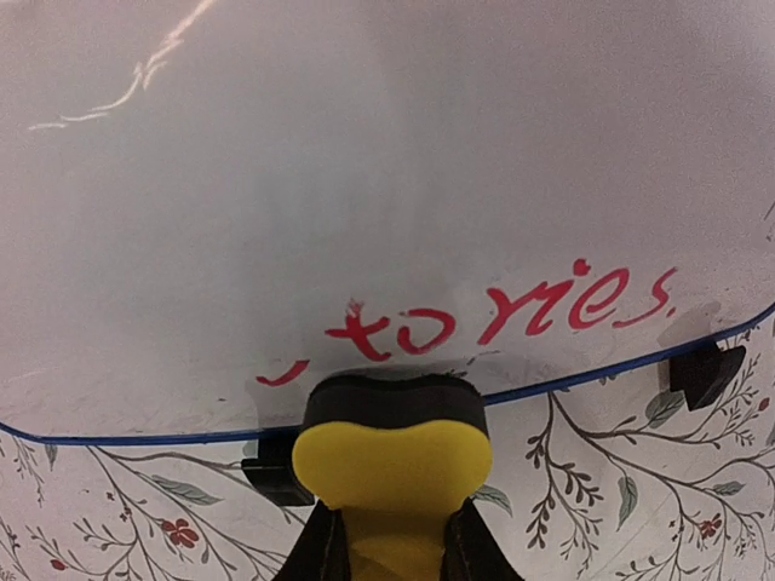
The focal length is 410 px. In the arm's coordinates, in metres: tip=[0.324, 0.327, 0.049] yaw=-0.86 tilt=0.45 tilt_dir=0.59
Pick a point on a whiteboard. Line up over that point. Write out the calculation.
Whiteboard: pixel (385, 166)
Spot straight below the gripper: (395, 500)
Gap right in the image ≈ -0.002 m
Gap up in the image ≈ 0.070 m
Image right, in the arm's axes = (cos(yaw), sin(yaw)) = (cos(-0.86), sin(-0.86)) = (0.652, -0.758)
Image up, in the arm's axes = (-sin(yaw), cos(yaw)) = (0.758, 0.652)
Move = gap right · image right + gap up · image up = -0.002 · (0.652, -0.758) + 0.070 · (0.758, 0.652) = (0.052, 0.047) m
Goal = tip + move = (0.324, 0.327) + (0.052, 0.047) = (0.376, 0.374) m
Distance to move = √(0.052² + 0.047²) = 0.070 m
Lined up before the move (within 0.02 m)? 0.070 ≥ 0.02, so no
